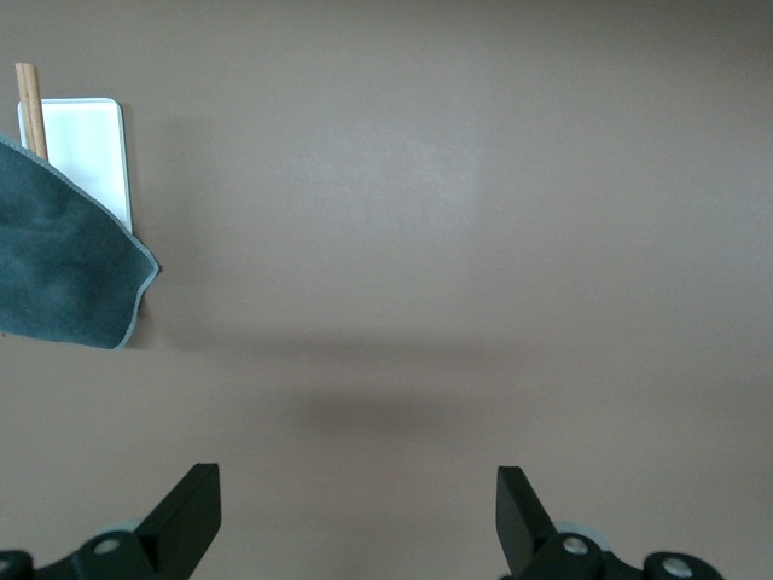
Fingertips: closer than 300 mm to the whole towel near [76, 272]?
nope

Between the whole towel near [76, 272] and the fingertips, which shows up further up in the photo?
the whole towel near [76, 272]

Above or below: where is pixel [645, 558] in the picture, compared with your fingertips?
below

